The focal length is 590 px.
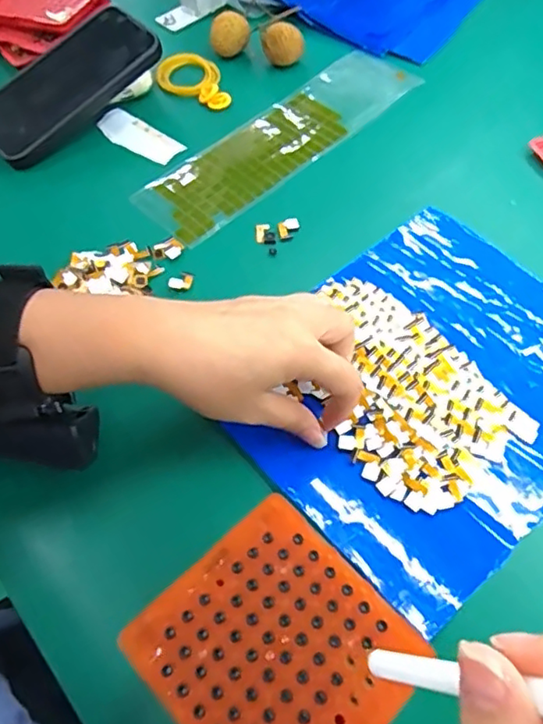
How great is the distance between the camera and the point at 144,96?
0.518 meters

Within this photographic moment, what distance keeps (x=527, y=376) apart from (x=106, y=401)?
253mm

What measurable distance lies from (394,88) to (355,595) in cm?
44.2

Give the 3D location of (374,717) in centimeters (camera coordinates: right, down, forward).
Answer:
(3.6, 12.6, 21.2)

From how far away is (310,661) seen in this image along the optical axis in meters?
0.220

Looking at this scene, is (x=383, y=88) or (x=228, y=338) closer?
(x=228, y=338)

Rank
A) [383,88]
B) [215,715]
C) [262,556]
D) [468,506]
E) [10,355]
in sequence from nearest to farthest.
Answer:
[215,715]
[262,556]
[10,355]
[468,506]
[383,88]

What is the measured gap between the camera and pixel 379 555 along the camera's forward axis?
0.310m

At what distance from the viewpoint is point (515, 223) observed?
1.420ft

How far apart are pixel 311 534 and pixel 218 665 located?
6.0 centimetres

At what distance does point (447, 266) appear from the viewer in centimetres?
41.4

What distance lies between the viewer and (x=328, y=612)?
0.229 m

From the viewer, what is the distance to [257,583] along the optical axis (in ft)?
0.768

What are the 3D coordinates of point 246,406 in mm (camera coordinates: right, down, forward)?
(-12, 22, 298)

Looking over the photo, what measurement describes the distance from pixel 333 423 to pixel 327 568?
11.2 centimetres

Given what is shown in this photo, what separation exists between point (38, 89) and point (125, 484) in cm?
35.1

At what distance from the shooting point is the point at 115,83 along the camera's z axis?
471 millimetres

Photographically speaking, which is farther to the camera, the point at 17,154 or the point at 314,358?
the point at 17,154

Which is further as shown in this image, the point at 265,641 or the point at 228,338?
the point at 228,338

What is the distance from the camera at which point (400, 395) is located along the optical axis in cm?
35.3

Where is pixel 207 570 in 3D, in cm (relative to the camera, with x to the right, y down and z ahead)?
(-2.5, 8.3, 23.7)

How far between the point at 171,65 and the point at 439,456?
1.385 feet

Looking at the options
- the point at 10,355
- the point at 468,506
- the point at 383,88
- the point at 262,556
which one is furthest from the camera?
the point at 383,88
